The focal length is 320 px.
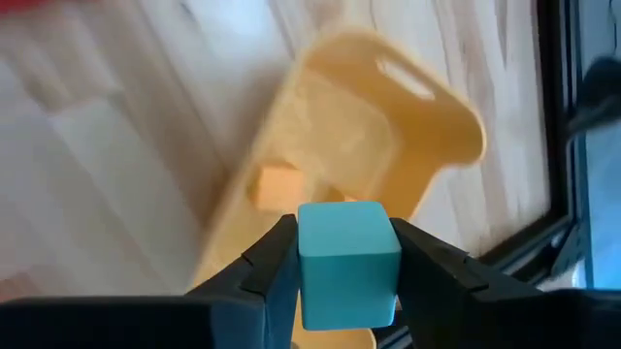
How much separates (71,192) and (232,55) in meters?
0.14

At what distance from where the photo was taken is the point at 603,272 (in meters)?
0.42

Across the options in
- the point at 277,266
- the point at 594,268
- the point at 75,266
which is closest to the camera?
the point at 277,266

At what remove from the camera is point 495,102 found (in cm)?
30.3

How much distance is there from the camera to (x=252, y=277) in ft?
0.21

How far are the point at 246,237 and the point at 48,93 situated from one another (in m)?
0.15

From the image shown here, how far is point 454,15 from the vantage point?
263mm

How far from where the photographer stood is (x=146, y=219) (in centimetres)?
21.7

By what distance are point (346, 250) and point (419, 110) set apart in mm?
168

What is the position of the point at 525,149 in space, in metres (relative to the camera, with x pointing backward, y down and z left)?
(-0.334, -0.029, -0.225)

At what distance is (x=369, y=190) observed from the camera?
269 millimetres

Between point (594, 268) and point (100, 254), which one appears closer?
point (100, 254)

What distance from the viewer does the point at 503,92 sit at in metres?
0.30

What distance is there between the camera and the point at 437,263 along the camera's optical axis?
70mm

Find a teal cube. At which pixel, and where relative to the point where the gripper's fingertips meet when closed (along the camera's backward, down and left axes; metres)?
[348,261], offset (0.023, 0.005, 0.001)

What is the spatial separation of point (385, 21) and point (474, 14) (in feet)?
0.30

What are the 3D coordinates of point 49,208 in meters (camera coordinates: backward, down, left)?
(-0.195, 0.020, 0.167)
